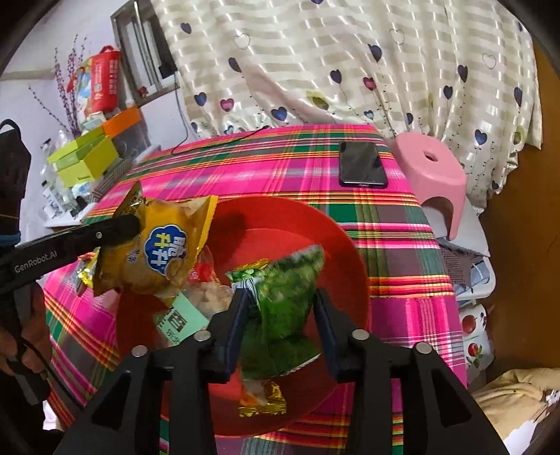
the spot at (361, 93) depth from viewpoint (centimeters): 51
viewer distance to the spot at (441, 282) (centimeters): 17
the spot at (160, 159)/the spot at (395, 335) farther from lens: spot at (160, 159)
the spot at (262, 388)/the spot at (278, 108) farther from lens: spot at (278, 108)
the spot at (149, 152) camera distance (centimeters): 74
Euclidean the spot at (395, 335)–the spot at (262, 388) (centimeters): 12
